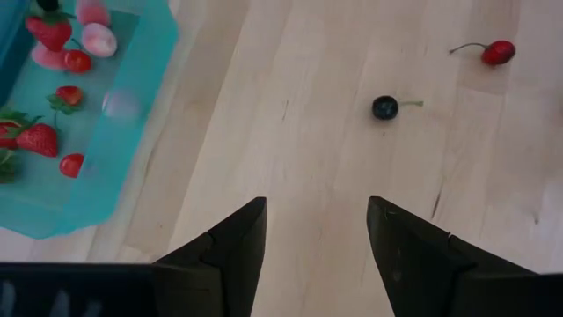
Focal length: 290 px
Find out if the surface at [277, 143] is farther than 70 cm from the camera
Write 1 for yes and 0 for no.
0
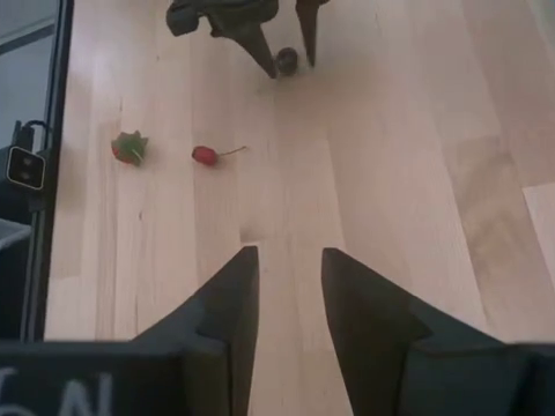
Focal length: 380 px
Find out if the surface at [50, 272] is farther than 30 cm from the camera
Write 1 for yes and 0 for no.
1
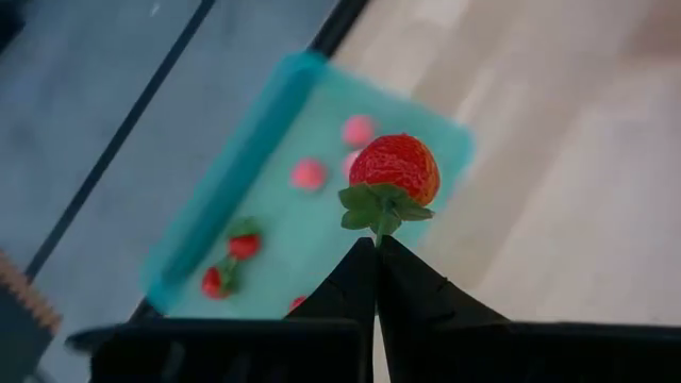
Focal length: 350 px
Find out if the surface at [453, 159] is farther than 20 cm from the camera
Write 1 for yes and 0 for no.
1
